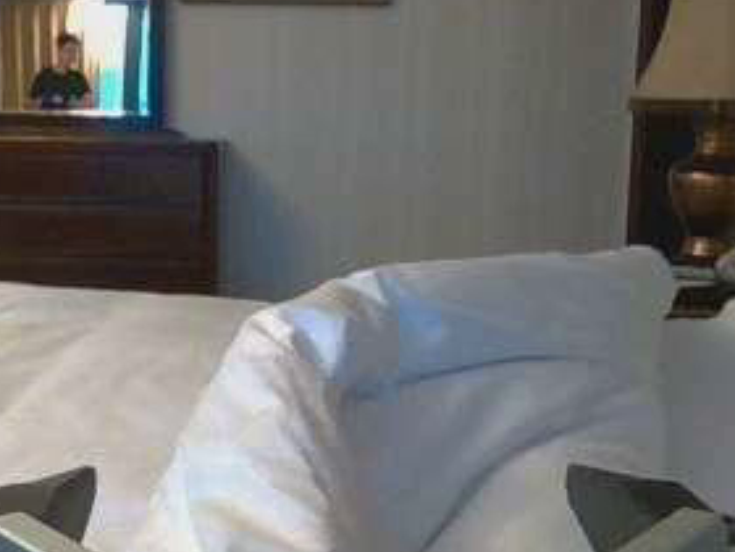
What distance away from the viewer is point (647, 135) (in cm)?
385.8

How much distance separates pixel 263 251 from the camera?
3.97m

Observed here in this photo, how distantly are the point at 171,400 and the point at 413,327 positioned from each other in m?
0.49

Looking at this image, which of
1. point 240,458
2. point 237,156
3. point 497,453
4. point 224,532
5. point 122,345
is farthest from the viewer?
point 237,156

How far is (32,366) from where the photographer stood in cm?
140.7

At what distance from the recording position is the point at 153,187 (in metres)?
3.41

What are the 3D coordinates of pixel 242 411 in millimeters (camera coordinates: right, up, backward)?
(-73, -78, -599)

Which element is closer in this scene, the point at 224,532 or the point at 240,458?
the point at 224,532

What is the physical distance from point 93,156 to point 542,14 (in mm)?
1751

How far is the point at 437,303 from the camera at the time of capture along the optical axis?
93.5 cm

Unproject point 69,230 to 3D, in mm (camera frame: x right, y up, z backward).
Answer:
(-1006, 155, -3413)

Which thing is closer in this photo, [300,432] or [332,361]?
[300,432]

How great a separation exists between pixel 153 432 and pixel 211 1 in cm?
293.1

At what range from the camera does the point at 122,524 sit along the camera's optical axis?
0.92 meters

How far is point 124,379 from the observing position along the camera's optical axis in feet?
4.45

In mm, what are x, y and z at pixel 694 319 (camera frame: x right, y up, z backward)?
(651, -86, -2146)

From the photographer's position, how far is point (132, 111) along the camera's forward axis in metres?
3.83

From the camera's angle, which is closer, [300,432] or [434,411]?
[300,432]

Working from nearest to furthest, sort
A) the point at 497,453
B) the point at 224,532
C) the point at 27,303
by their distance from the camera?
the point at 224,532, the point at 497,453, the point at 27,303

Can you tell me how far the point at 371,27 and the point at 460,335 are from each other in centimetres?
311.2

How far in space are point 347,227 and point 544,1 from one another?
1.12 m

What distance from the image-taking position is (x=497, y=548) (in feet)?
2.25

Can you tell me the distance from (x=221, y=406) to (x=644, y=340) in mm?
819
